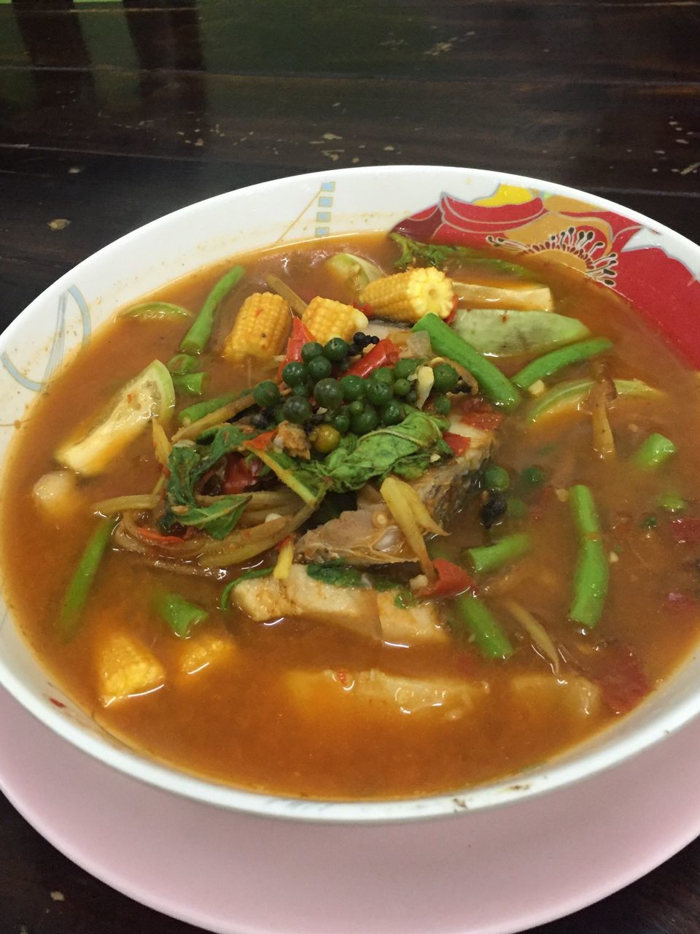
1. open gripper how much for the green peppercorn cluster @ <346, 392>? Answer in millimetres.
30mm.
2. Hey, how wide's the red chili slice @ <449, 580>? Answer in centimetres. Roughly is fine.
1cm.
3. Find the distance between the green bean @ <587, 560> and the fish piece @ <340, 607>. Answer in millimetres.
67mm.
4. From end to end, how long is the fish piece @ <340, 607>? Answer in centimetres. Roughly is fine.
6cm.
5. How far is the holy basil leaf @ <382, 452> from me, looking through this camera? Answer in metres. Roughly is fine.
0.28m.
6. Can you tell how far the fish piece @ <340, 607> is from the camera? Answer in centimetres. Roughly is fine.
27cm.
